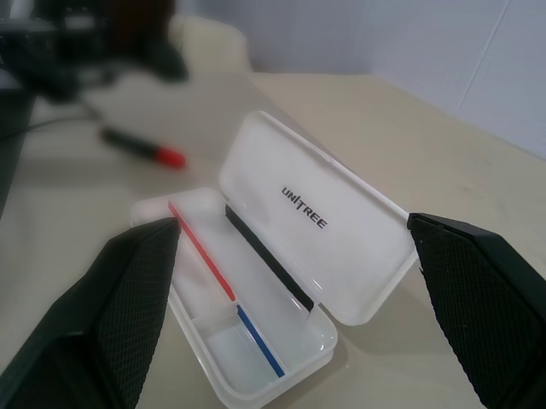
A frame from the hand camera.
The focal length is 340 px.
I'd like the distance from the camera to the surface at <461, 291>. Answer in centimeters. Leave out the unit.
7.6
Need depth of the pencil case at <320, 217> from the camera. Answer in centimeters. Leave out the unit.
25.1
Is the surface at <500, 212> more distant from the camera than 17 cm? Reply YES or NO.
YES
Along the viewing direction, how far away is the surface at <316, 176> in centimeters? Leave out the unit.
25.5
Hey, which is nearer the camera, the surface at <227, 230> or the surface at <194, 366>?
surface at <194, 366>
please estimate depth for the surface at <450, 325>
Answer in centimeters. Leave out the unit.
7.9
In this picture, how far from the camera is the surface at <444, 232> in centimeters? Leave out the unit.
8.3
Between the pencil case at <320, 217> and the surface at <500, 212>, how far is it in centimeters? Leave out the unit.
29.9
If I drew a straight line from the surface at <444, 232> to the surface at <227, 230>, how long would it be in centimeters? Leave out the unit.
24.5
